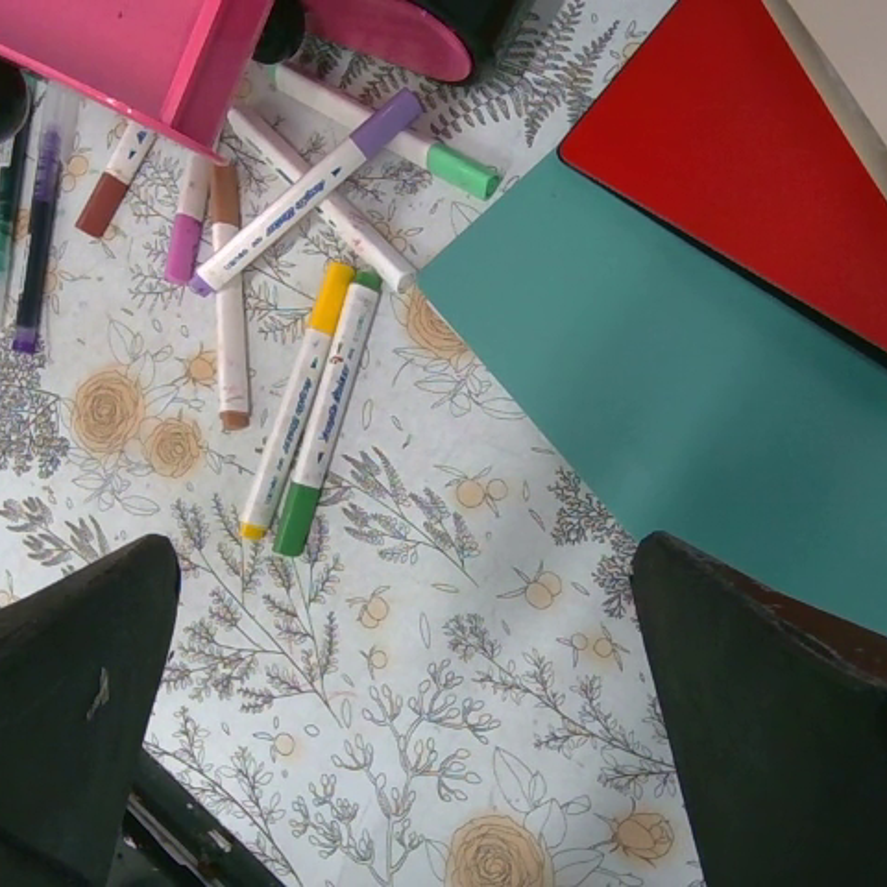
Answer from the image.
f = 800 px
Q: How far should you strafe to line up with the green marker at x=359, y=309 in mm?
A: left 20
